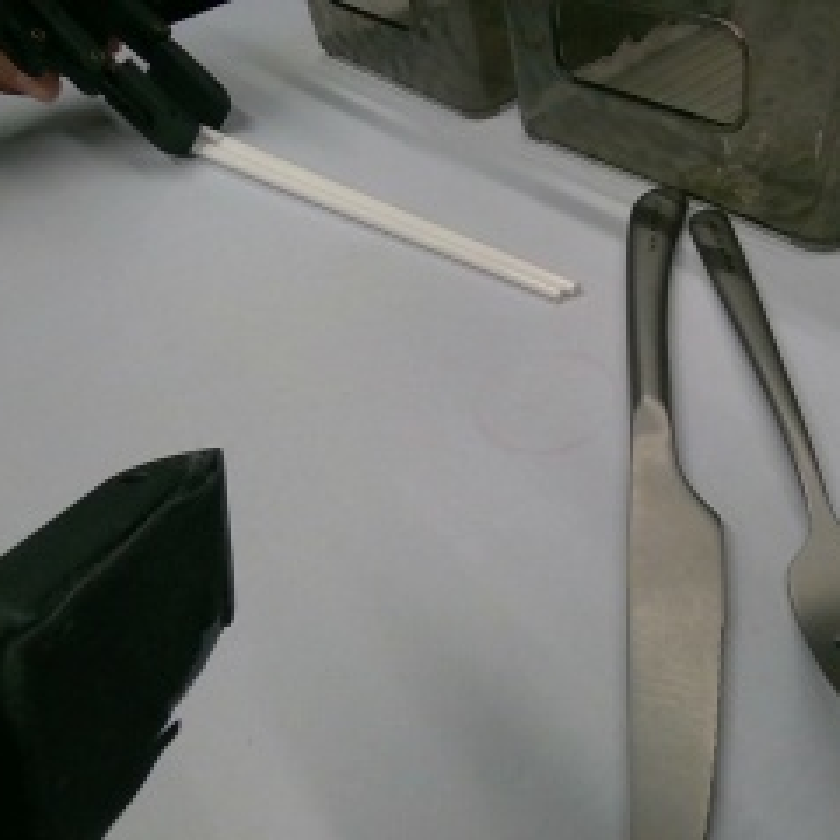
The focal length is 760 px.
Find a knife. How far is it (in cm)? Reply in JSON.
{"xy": [673, 561], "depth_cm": 16.8}
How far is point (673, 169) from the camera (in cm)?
26.1
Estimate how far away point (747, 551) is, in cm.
16.8
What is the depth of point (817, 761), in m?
0.14
